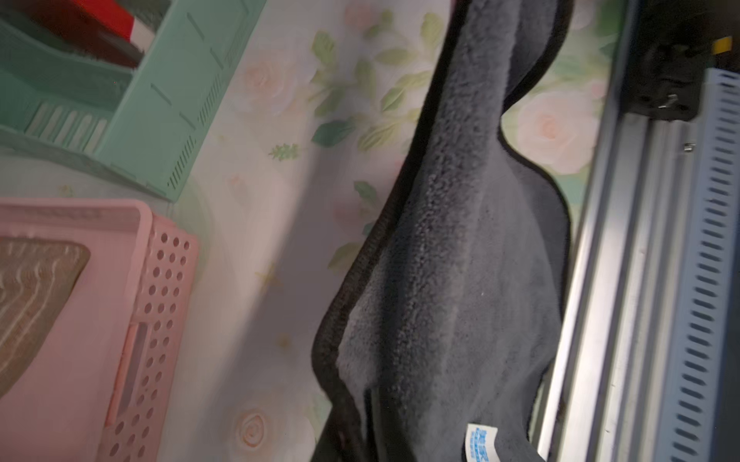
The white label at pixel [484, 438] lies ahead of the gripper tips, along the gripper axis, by 49 millimetres.
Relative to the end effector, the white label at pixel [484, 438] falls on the right.
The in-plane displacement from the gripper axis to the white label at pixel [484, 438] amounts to 91 millimetres to the right and 126 millimetres down.
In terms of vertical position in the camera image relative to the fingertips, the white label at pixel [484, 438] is further down.
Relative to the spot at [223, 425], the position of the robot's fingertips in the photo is higher.
